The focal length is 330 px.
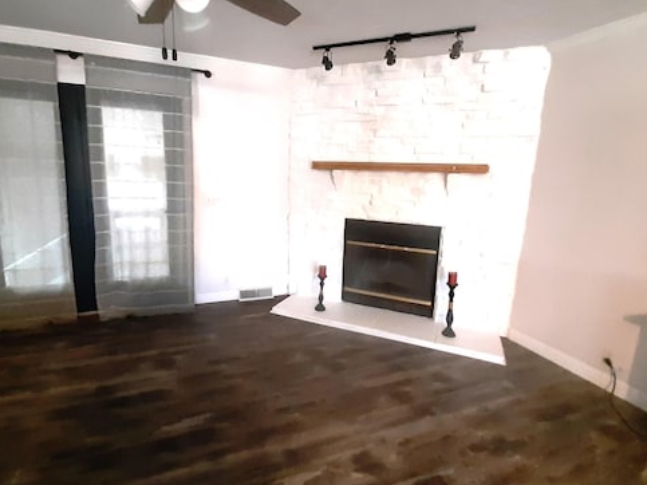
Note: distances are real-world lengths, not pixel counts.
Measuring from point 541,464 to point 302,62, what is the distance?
11.0 feet

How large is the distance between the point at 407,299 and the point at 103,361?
2.51 meters

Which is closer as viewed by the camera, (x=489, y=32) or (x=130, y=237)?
(x=489, y=32)

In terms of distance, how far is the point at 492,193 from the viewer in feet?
9.03

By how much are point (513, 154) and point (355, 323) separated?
1926mm

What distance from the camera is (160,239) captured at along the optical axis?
10.0ft

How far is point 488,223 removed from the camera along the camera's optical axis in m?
2.81

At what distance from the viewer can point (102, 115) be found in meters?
2.70

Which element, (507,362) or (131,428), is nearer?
(131,428)

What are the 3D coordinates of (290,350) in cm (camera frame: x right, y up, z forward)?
(-26, -83, 266)

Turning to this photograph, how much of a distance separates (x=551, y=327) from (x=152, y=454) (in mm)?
2751

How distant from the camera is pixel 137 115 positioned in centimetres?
278

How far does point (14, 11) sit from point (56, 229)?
156 centimetres

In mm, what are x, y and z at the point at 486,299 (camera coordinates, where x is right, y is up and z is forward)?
(1421, -484, 2918)

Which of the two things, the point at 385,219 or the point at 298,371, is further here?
the point at 385,219

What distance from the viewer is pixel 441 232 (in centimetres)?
298

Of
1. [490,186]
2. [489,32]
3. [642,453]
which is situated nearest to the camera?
[642,453]

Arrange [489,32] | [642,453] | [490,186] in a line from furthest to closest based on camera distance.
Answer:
[490,186], [489,32], [642,453]

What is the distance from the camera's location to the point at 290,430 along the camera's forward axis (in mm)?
1865

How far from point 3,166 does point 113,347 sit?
1.62 m

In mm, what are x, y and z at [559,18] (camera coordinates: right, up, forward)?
(1462, 1394, 2003)

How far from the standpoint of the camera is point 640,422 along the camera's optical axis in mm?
1971

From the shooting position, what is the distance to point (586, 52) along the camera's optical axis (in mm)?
2199
